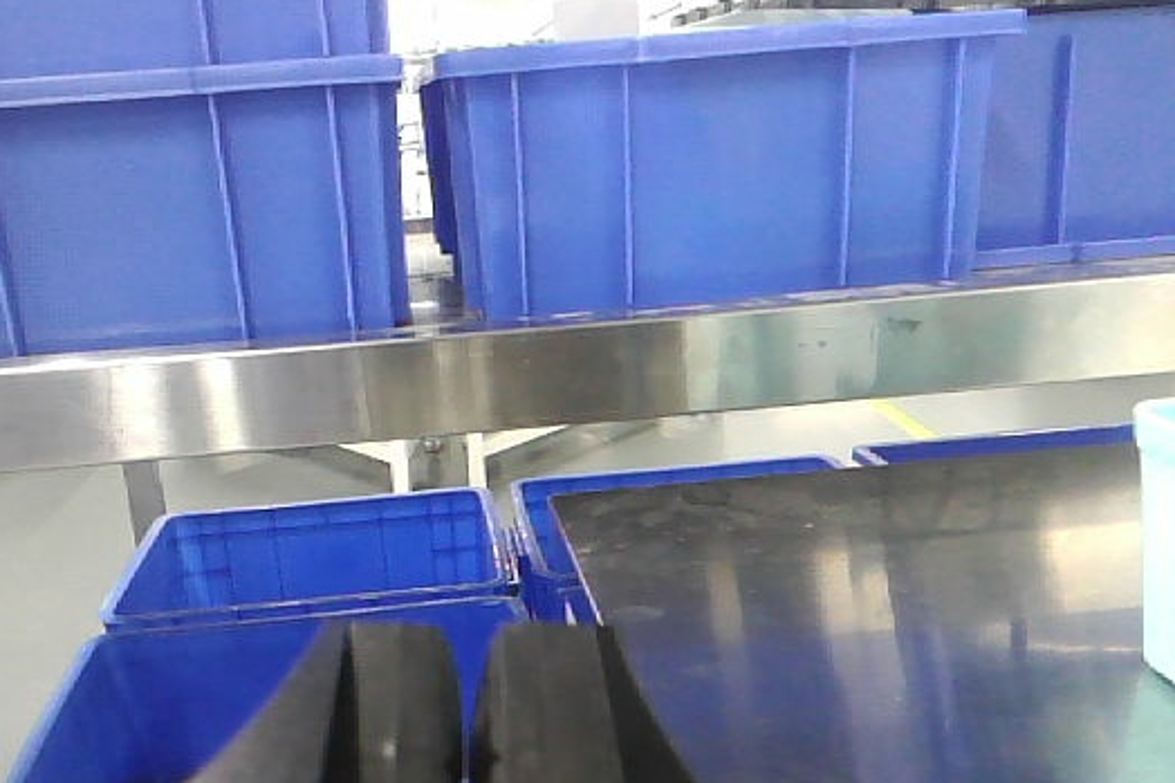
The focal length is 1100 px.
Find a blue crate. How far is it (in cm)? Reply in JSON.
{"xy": [633, 173], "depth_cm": 67.3}
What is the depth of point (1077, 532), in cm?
54.2
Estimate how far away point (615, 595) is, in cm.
52.3
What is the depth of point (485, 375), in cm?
63.8
